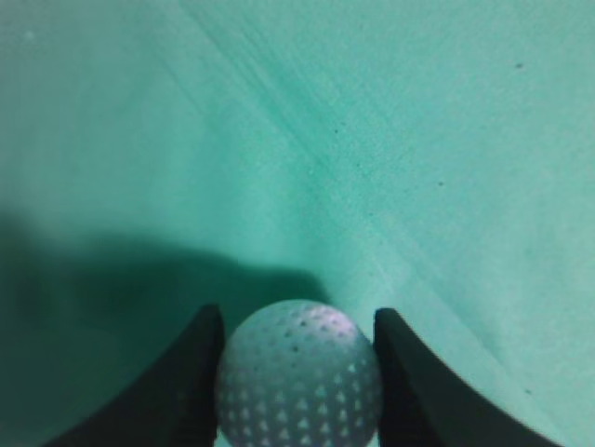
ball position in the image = [299, 375]
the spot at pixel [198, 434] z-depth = 8.6 centimetres
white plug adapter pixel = not in the image
